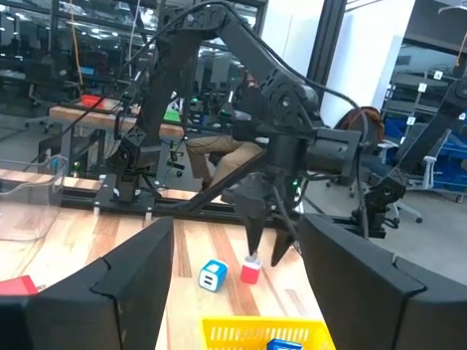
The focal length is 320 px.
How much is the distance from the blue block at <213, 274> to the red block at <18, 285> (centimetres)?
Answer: Approximately 25.7 cm.
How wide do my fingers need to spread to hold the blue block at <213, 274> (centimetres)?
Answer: Approximately 3.9 cm.
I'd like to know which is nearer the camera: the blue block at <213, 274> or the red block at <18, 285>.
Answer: The red block.
